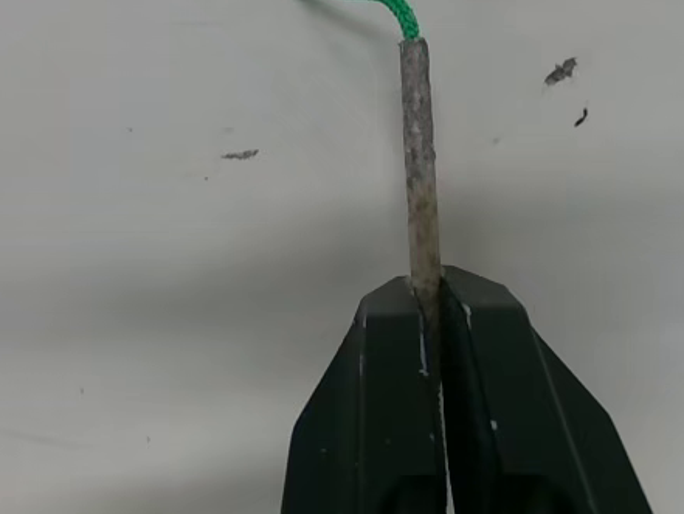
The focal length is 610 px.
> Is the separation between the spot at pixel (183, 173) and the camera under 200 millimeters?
Yep
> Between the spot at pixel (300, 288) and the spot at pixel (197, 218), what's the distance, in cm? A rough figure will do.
The distance is about 2 centimeters.
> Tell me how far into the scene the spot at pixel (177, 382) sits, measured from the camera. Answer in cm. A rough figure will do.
Somewhere near 10 centimeters.
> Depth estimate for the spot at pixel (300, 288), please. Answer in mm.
106 millimeters from the camera.
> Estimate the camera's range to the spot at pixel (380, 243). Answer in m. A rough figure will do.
Maybe 0.11 meters.
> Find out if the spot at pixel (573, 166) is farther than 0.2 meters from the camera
Nope
